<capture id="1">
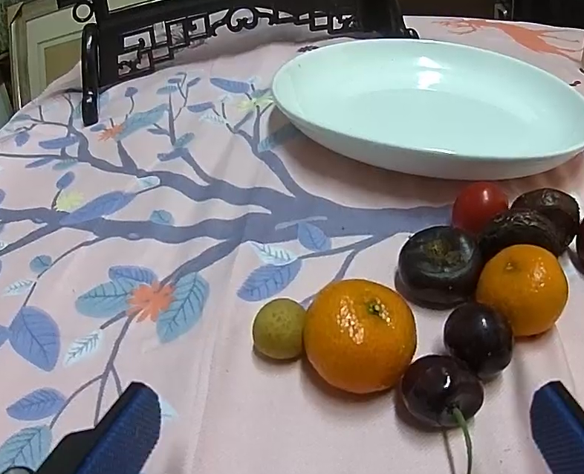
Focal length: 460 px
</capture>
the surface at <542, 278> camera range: 0.168 m.
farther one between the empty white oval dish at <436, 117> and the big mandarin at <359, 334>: The empty white oval dish.
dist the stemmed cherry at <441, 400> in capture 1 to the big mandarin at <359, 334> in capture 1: 0.038 m.
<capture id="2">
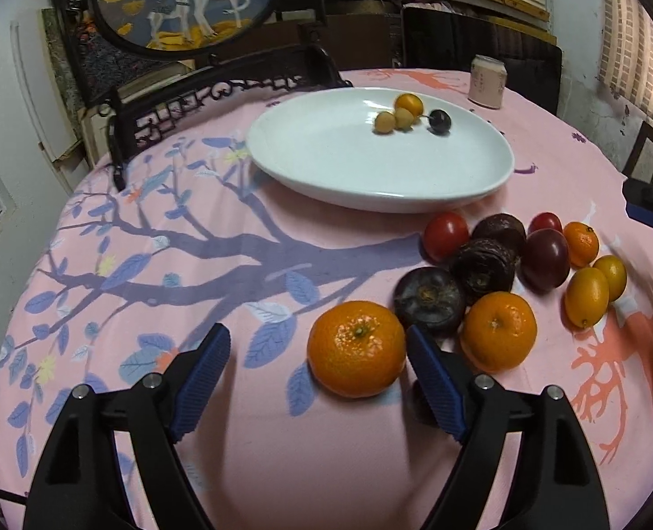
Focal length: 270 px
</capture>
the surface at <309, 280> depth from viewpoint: 0.166 m.
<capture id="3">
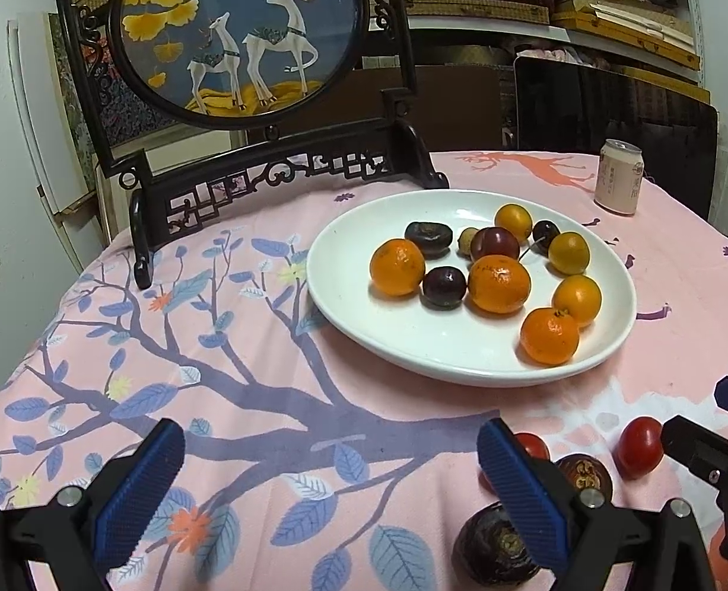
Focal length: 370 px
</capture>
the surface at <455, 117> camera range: 1.045 m.
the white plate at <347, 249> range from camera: 0.311 m.
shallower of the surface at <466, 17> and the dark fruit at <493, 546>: The dark fruit at <493, 546>.
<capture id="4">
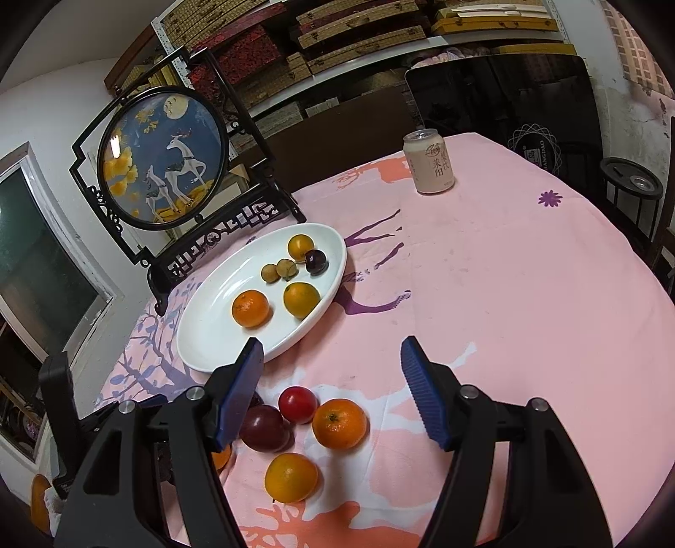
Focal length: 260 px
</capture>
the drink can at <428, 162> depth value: 0.324 m.
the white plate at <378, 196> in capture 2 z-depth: 0.152 m.
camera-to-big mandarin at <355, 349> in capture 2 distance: 0.107 m.
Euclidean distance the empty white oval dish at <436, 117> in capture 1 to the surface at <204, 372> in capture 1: 0.269 m.
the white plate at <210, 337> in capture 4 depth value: 0.317 m.
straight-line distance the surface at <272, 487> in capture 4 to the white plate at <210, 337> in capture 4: 0.235 m.
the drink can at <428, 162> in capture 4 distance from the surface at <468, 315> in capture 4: 0.234 m.
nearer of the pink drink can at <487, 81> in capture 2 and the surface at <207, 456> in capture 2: The surface at <207, 456> in capture 2.
